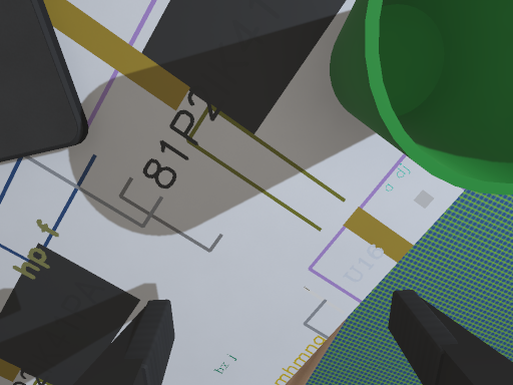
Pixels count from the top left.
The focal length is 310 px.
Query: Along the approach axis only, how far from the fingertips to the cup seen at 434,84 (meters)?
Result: 0.073 m.
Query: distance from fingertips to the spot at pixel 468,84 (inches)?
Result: 4.7 in.
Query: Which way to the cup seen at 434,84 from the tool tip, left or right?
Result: Right.
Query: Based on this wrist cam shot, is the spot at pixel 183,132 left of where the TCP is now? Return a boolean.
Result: True
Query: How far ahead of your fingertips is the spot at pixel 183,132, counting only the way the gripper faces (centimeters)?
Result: 8.0 cm.
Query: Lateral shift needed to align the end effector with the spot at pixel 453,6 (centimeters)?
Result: Right: 7.4 cm.
